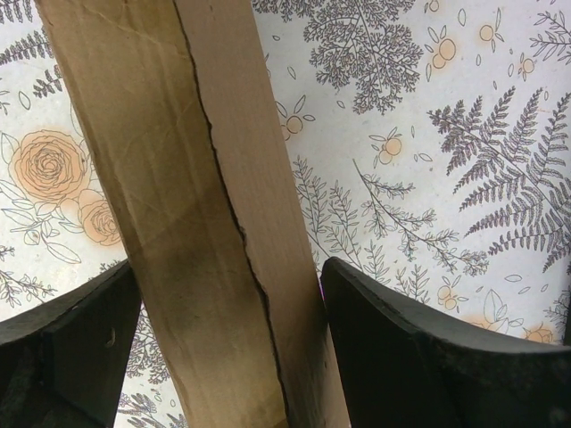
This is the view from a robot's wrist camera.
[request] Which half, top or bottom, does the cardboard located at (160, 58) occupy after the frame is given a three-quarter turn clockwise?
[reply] Bottom.
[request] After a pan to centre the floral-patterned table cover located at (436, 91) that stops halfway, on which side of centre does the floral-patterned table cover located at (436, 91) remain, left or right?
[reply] Right.
